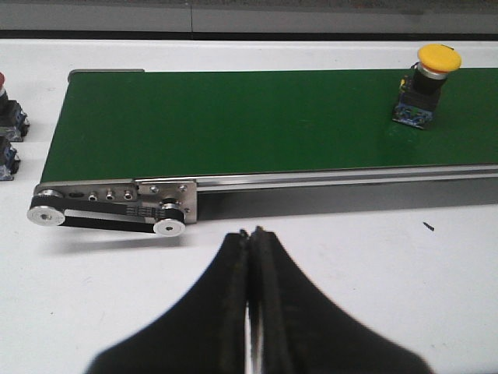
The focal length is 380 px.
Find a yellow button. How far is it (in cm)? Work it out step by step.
Location: (438, 58)
Edges: (418, 54), (460, 61)
Apparent span = √((460 − 418)² + (61 − 54)²) = 43 px
Real span ≈ 3.8 cm
Depth = focal length × real span ÷ apparent span = 380 × 3.8 ÷ 43 = 33.6 cm
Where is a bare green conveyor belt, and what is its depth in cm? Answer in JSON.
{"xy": [128, 124], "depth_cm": 36.8}
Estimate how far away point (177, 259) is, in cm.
35.6
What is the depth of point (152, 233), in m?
0.34
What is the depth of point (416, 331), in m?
0.33
